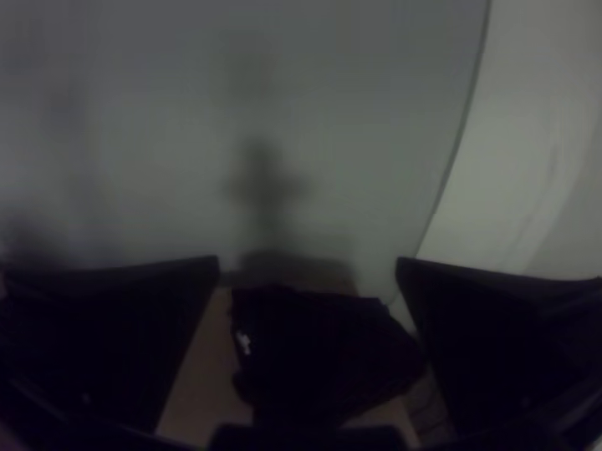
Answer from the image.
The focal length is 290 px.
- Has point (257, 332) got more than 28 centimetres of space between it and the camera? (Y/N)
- Y
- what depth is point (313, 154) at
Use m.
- Roughly 0.64 metres
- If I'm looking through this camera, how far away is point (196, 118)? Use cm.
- Roughly 53 centimetres
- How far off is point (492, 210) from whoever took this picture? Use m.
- Roughly 0.89 metres
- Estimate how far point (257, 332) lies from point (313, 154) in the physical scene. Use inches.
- Roughly 16 inches
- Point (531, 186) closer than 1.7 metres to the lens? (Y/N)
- Y
